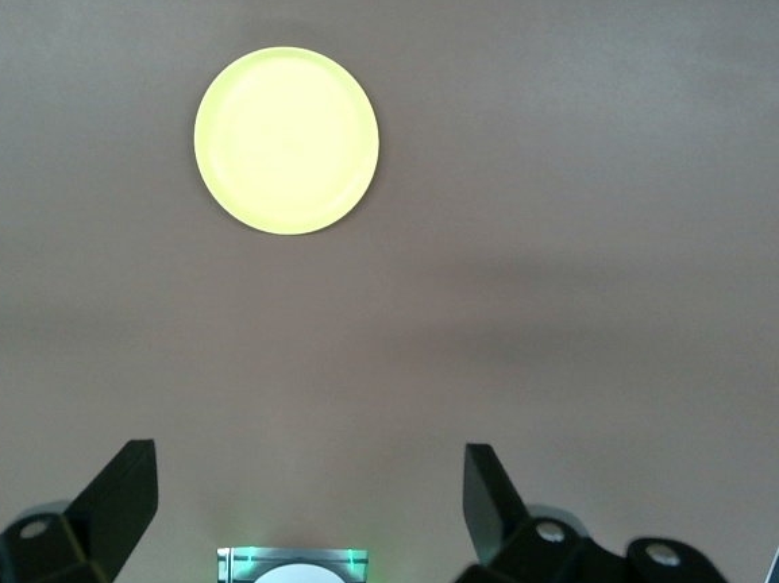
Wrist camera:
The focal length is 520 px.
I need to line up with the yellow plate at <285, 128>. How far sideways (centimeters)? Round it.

left: 5 cm

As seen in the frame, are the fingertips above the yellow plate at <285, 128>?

no

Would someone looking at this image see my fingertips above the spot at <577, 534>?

yes

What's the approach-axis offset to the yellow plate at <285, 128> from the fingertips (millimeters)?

393 mm

